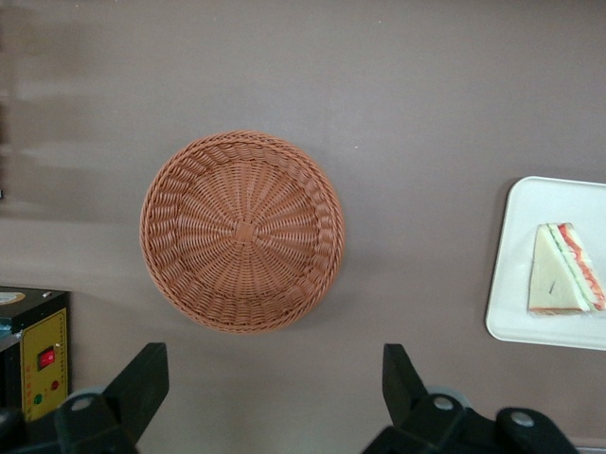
Q1. Robot self-check: advance 90 cm in gripper direction; still short of the reddish-brown wicker basket at 242,229? (yes/no)
A1. no

Q2. Which way is the reddish-brown wicker basket at 242,229 from the gripper, left or right?
A2. left

